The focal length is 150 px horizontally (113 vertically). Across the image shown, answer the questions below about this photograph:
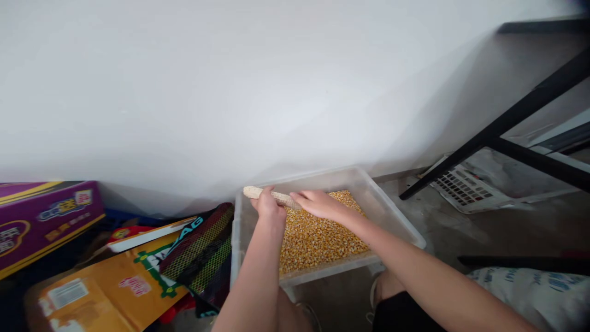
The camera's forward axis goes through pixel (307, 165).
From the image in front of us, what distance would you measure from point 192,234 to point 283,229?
0.37m

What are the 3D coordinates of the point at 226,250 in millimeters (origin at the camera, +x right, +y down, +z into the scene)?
(-263, 364, 473)

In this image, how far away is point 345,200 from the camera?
0.74 m

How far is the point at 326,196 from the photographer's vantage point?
12.77 inches

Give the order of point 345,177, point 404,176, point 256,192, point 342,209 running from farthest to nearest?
point 404,176, point 345,177, point 256,192, point 342,209

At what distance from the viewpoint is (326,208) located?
293mm

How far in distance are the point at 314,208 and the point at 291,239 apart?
393 mm

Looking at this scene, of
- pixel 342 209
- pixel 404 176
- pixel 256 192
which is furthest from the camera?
pixel 404 176

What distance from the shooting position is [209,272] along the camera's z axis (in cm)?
41.2

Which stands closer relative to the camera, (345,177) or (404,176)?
(345,177)

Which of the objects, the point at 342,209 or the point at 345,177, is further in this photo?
the point at 345,177

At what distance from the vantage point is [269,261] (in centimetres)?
24.2

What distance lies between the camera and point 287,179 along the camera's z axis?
54.6cm

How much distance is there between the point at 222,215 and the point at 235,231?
0.13m

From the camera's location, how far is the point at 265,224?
0.28 metres

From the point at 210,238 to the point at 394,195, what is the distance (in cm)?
87.2

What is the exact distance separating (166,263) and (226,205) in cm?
23.2

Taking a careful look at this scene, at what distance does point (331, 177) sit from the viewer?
0.64m

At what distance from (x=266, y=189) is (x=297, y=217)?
359 millimetres

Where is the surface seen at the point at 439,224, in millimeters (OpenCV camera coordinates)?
(628, 370, 693)

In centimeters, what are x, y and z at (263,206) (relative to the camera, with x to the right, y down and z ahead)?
(-9.3, 11.2, 30.7)

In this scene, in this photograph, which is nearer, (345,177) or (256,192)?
(256,192)

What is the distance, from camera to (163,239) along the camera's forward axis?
1.441ft
